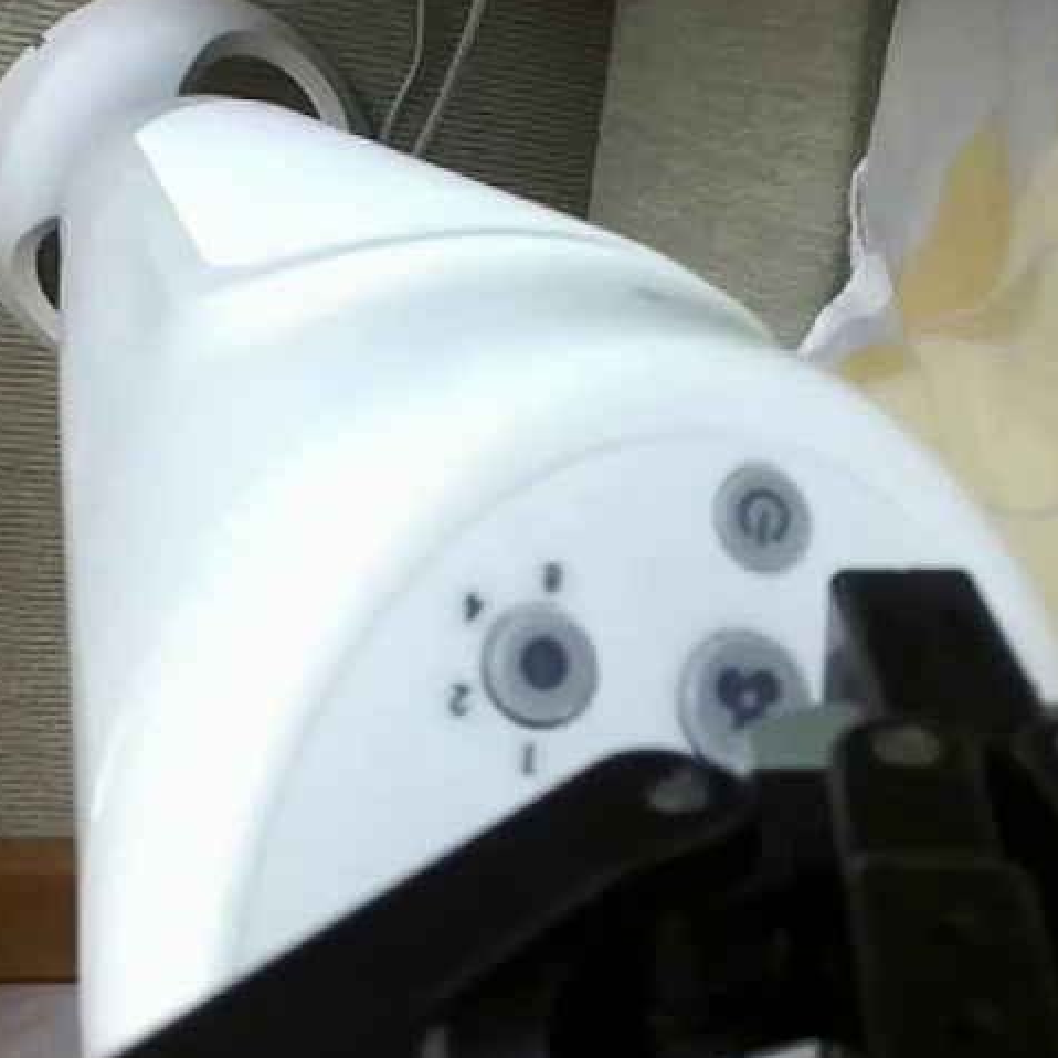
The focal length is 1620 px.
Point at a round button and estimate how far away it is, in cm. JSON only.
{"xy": [542, 654], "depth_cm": 16.7}
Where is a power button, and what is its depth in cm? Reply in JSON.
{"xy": [756, 500], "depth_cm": 18.0}
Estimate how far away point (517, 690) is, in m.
0.166
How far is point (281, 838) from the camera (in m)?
0.156
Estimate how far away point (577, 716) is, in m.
0.168
